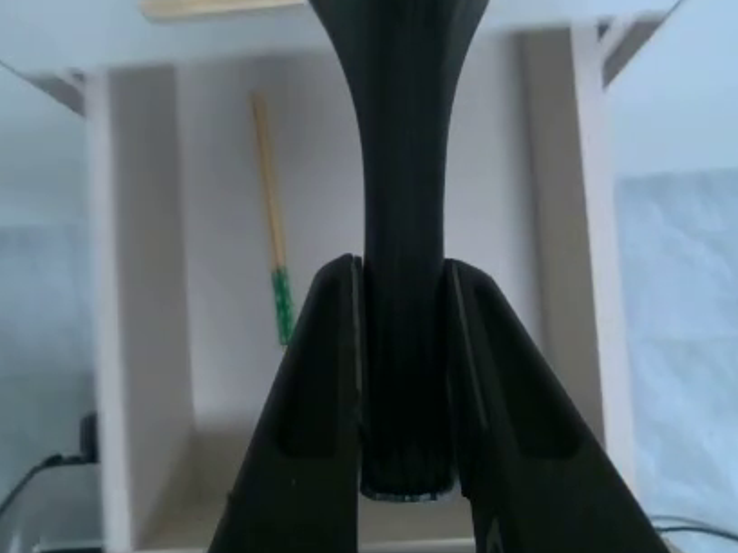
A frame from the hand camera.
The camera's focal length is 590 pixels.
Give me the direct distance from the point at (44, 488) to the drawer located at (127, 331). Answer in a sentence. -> The drawer located at (127, 331) lies at a distance from the point at (44, 488) of about 43.9 cm.
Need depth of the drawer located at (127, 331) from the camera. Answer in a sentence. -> The distance from the camera to the drawer located at (127, 331) comes out to 41.7 cm.
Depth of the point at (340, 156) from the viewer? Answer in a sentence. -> The point at (340, 156) sits 53.6 cm from the camera.
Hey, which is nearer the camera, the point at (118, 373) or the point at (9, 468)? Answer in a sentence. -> Measured from the camera, the closer of the point at (118, 373) and the point at (9, 468) is the point at (118, 373).
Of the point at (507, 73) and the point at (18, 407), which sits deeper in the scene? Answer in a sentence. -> Of the point at (507, 73) and the point at (18, 407), the more distant from the viewpoint is the point at (18, 407).
